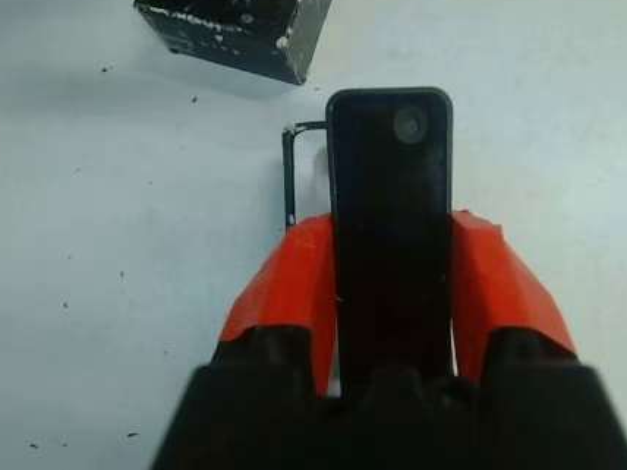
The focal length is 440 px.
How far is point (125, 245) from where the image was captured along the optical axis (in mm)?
175

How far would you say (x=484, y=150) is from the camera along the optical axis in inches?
6.17

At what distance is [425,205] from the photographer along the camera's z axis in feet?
0.364

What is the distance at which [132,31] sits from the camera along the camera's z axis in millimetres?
193

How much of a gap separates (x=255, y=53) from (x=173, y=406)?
12.7 cm

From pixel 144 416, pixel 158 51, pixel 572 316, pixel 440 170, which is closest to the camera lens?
pixel 440 170

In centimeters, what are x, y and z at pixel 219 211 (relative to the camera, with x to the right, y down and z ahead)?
(-3.4, -0.8, 17.1)

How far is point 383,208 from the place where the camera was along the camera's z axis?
0.113 metres

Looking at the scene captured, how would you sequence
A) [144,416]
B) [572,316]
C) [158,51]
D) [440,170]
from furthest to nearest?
1. [158,51]
2. [144,416]
3. [572,316]
4. [440,170]

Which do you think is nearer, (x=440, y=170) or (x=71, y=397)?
(x=440, y=170)

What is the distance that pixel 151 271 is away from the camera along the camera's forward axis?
17.1 cm

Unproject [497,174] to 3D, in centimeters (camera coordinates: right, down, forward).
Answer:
(6.7, -2.2, 15.4)

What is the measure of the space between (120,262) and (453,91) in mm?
139

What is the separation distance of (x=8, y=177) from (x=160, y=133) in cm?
6.1

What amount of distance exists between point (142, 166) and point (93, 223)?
0.091 ft

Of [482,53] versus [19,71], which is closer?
[482,53]

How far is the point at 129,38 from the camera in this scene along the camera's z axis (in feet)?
0.631

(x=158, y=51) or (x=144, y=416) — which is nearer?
(x=144, y=416)

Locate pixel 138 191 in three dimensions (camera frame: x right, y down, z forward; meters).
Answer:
(-0.064, -0.016, 0.178)

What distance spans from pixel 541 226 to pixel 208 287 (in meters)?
0.122

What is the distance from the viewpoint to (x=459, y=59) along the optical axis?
0.165 metres

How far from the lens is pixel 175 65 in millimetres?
186

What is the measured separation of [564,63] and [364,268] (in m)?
0.118
